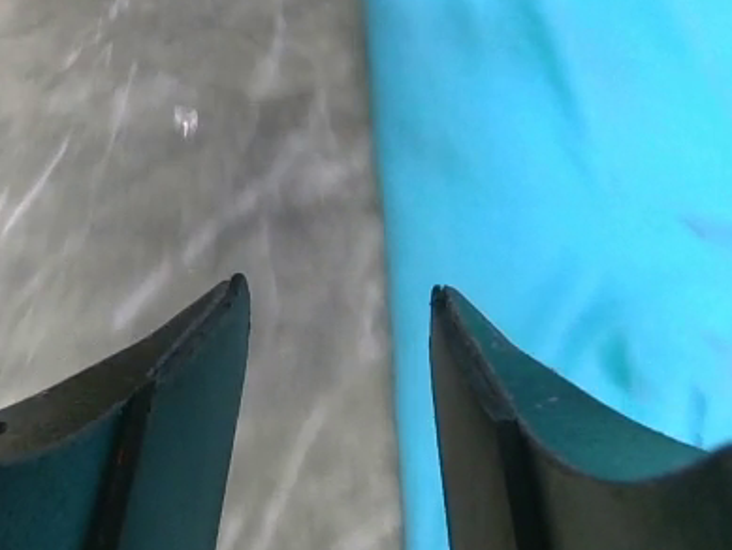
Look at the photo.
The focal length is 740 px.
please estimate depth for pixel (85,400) The camera is 8.7 centimetres from pixel (85,400).
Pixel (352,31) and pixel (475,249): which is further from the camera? Pixel (475,249), I'd say.
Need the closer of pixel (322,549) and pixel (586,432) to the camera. Pixel (586,432) sits closer.
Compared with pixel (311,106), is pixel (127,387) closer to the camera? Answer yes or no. Yes
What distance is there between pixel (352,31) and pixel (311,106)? Close to 2.7 centimetres.
